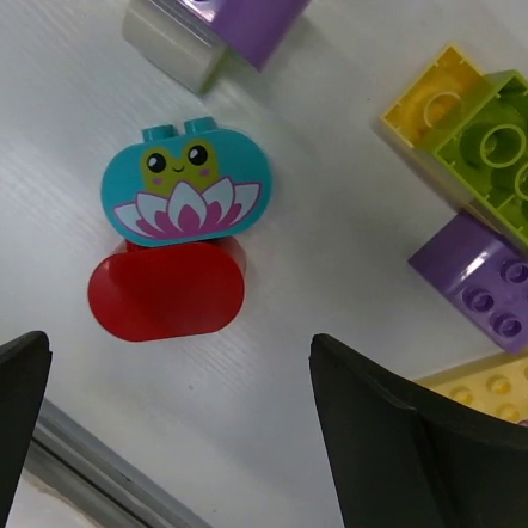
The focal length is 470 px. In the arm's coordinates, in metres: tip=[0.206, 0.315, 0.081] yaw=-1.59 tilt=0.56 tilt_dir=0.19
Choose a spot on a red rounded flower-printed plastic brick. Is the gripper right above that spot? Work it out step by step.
Red rounded flower-printed plastic brick: pixel (173, 292)
Spot straight below the gripper: (193, 301)
Gap right in the image ~ -0.008 m
Gap up in the image ~ 0.004 m
Image right, in the arm's axes = (cos(yaw), sin(yaw)) = (cos(-1.59), sin(-1.59)) = (-0.019, -1.000)
Image up, in the arm's axes = (-sin(yaw), cos(yaw)) = (1.000, -0.019)
Move = gap right * image right + gap up * image up = -0.008 * (-0.019, -1.000) + 0.004 * (1.000, -0.019) = (0.004, 0.008) m
Goal = tip + move = (0.206, 0.315) + (0.004, 0.008) = (0.210, 0.323) m
Distance to move = sqrt(0.004**2 + 0.008**2) = 0.009 m
Lined up (within 0.02 m)? 0.009 < 0.02, so yes
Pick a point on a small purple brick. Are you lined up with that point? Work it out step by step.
Small purple brick: pixel (502, 289)
Spot straight below the gripper: (193, 301)
Gap right in the image ~ 0.119 m
Gap up in the image ~ 0.006 m
Image right, in the arm's axes = (cos(yaw), sin(yaw)) = (cos(-1.59), sin(-1.59)) = (-0.019, -1.000)
Image up, in the arm's axes = (-sin(yaw), cos(yaw)) = (1.000, -0.019)
Move = gap right * image right + gap up * image up = 0.119 * (-0.019, -1.000) + 0.006 * (1.000, -0.019) = (0.004, -0.119) m
Goal = tip + move = (0.206, 0.315) + (0.004, -0.119) = (0.210, 0.196) m
Distance to move = sqrt(0.004**2 + (-0.119)**2) = 0.119 m
Lined up (within 0.02 m)? 0.119 >= 0.02, so no
